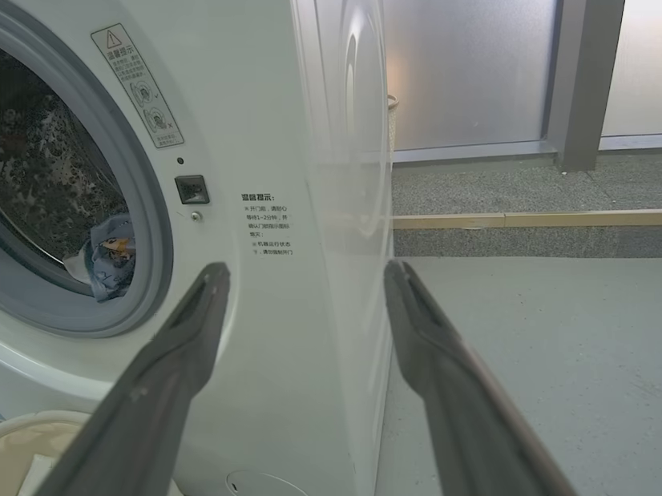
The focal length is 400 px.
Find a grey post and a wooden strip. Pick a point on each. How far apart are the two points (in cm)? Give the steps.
Grey post: pixel (585, 50), depth ~ 88.8 cm
Wooden strip: pixel (597, 218), depth ~ 84.7 cm
Gap in the image plane ~ 38.9 cm
Depth gap = 88.8 - 84.7 = 4.1 cm
Straight-line distance = sqrt(gap in the image plane**2 + depth gap**2) = sqrt(38.9**2 + 4.1**2) = 39.1 cm
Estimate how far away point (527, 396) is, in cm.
63.0
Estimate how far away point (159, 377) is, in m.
0.07
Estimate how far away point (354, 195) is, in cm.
36.6
